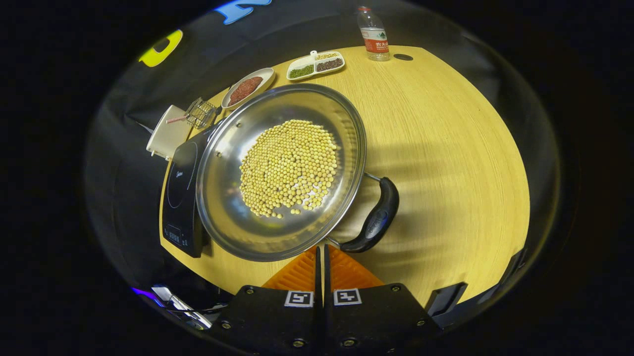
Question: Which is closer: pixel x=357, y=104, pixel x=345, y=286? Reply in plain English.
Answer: Comparing pixel x=357, y=104 and pixel x=345, y=286, the smaller distance from the camera belongs to pixel x=345, y=286.

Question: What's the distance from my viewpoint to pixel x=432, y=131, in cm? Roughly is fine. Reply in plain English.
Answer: Along the camera's viewing axis, pixel x=432, y=131 is 19 cm out.

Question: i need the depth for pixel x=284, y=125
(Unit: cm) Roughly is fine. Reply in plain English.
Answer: Judging by eye, pixel x=284, y=125 is 25 cm from the camera.

